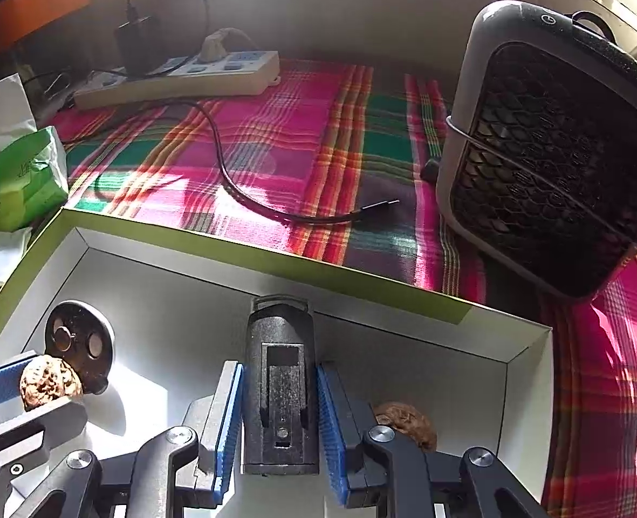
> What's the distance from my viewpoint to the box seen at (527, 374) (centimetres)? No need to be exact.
11cm, roughly.
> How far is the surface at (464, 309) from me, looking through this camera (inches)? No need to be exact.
The camera is 4in from the surface at (464, 309).
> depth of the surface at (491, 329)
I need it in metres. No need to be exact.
The depth is 0.11m.
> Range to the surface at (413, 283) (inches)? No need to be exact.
The depth is 6in.
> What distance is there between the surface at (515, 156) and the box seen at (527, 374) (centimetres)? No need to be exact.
Best guess: 9cm.
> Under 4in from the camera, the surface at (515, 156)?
no
